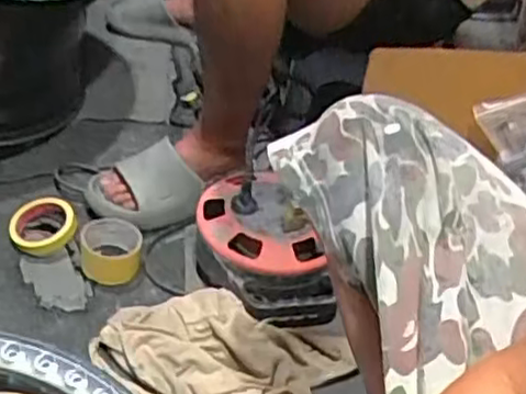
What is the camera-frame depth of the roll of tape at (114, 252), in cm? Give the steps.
Edge pixels: (110, 218), (110, 286)
Real size across the view ≈ 9.5 cm
Size in pixels = 286 − 218 = 68 px
Focal length ≈ 740 px
Depth = focal length × real size / size in pixels = 740 × 9.5 / 68 = 103.4 cm
